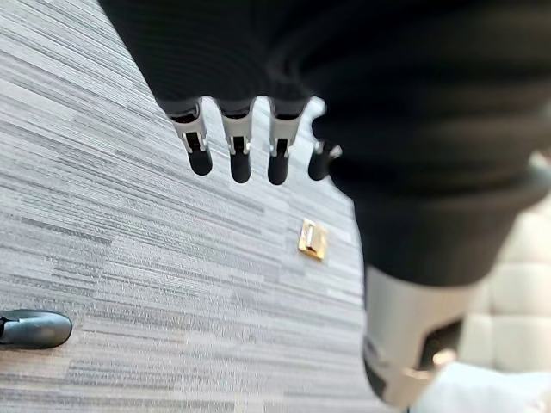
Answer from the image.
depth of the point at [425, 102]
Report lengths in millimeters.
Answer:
50mm.
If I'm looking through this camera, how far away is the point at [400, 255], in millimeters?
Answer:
About 62mm.
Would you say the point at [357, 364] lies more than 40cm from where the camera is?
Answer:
Yes.
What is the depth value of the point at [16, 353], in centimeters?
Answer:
Around 45.3cm.
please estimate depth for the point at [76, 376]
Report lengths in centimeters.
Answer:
About 49.0cm from the camera.
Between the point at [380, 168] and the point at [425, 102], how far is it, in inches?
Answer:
Roughly 0.6in.
